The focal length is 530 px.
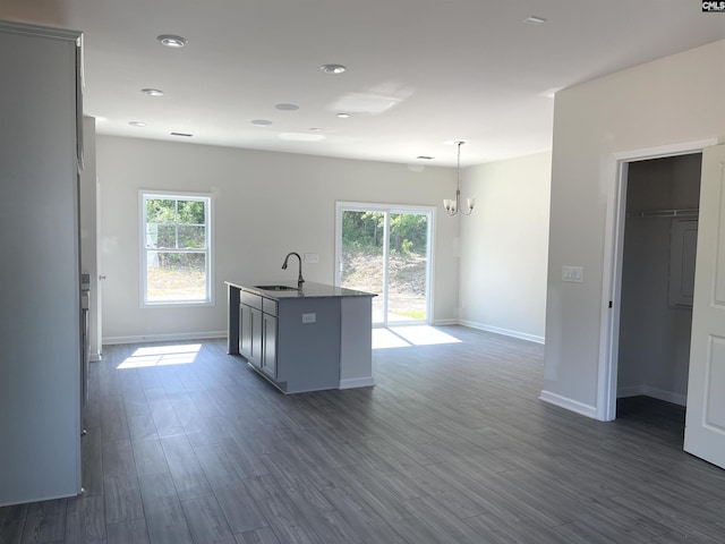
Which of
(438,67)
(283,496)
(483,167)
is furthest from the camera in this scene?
(483,167)

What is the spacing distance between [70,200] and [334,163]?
5.69 metres

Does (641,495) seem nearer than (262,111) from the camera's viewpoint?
Yes

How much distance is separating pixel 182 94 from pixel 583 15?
3385mm

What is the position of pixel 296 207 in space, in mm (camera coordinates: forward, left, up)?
(7930, 991, 957)

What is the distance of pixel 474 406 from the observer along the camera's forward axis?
4.54m

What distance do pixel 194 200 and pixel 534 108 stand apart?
15.2 feet

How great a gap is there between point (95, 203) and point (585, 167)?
502 centimetres

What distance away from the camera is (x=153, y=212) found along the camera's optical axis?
7172 mm

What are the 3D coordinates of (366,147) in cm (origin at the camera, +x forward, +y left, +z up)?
(732, -5, 171)

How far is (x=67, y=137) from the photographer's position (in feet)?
9.06

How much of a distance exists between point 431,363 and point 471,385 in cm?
100

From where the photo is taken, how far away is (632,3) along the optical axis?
2.84 m

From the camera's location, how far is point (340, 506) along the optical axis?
9.15 ft

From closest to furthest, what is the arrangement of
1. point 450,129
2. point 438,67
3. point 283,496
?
1. point 283,496
2. point 438,67
3. point 450,129

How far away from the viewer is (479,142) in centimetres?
672

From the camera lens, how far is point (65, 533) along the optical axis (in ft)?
8.14

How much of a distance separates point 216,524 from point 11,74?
2446mm

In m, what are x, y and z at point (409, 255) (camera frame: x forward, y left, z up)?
(8.95, -0.79, 0.28)

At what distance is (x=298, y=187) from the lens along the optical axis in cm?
793

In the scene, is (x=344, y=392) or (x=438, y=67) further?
(x=344, y=392)

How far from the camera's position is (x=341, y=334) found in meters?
4.98

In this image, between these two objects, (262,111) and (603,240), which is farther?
(262,111)
